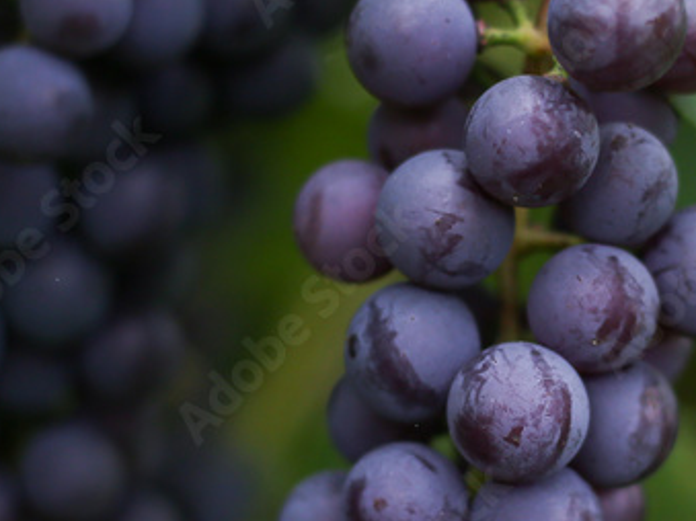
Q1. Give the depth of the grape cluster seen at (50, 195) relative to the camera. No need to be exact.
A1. 25 cm

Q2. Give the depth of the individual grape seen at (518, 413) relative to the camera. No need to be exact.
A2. 20 cm

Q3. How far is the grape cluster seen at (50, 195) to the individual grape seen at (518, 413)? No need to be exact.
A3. 8 cm

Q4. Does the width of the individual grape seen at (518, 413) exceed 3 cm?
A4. no

